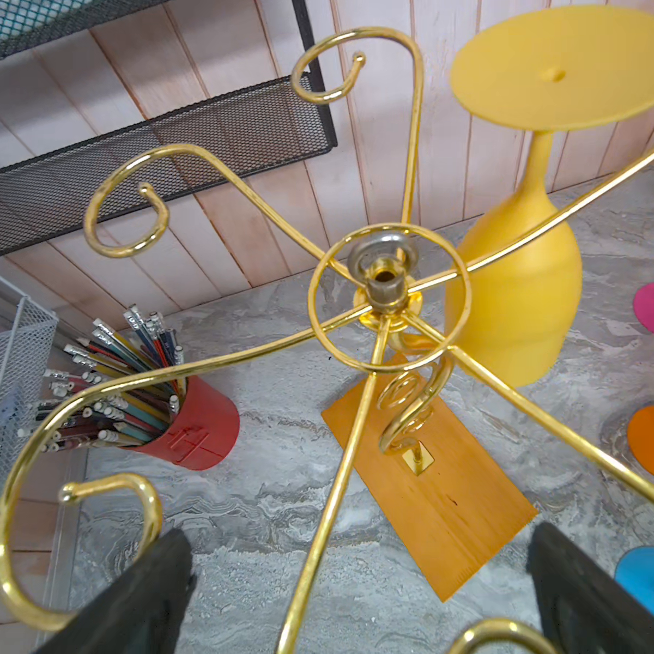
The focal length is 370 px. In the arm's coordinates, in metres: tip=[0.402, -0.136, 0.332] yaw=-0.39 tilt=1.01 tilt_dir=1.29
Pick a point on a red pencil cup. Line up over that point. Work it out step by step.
Red pencil cup: pixel (196, 443)
Spot straight below the gripper: (411, 564)
Offset right in the image: about -0.215 m
Offset up in the image: about 0.106 m
Image right, in the arm's axes = (cos(yaw), sin(yaw)) = (cos(-0.39), sin(-0.39)) = (0.925, -0.380)
Image up, in the arm's axes = (-sin(yaw), cos(yaw)) = (0.380, 0.925)
Move = offset right * image right + offset up * image up = -0.215 * (0.925, -0.380) + 0.106 * (0.380, 0.925) = (-0.159, 0.180) m
New position = tip + move = (0.402, -0.136) + (-0.159, 0.180) = (0.243, 0.044) m
Distance to move = sqrt((-0.159)^2 + 0.180^2) = 0.240 m
Lined up before moving (within 0.02 m)? 0.240 >= 0.02, so no
